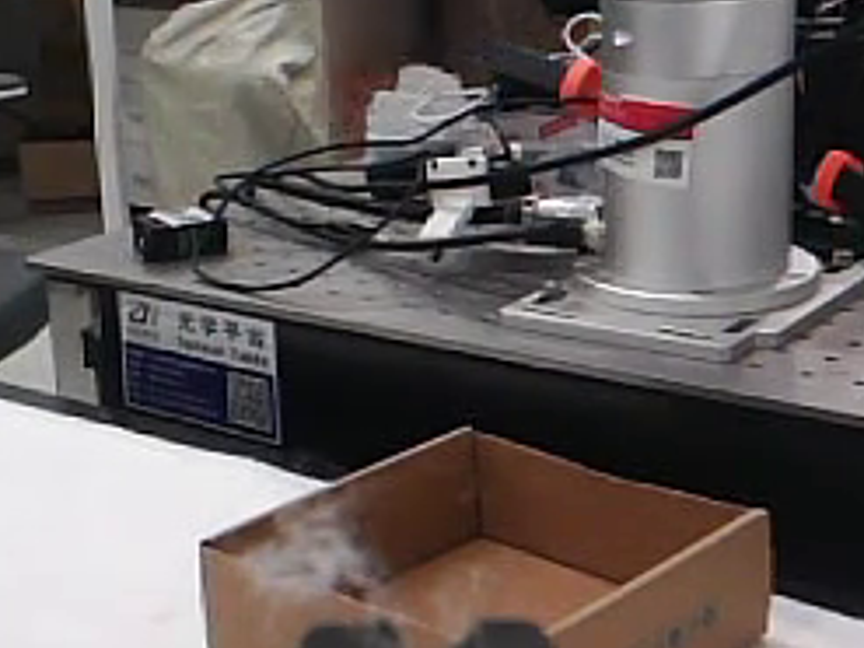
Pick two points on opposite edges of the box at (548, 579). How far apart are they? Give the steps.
Physical size ≈ 21.2 cm
Edge pixels: (208, 639), (769, 541)
Size in the image = √((769 − 208)² + (639 − 541)²) = 569 px
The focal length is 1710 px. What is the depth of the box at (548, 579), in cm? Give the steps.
Distance = focal length × physical size ÷ size in the image = 1710 × 21.2 ÷ 569 = 63.7 cm
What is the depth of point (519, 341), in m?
0.857
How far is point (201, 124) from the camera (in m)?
3.528
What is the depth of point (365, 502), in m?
0.692
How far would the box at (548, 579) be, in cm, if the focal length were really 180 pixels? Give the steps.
Distance = focal length × physical size ÷ size in the image = 180 × 21.2 ÷ 569 = 6.7 cm
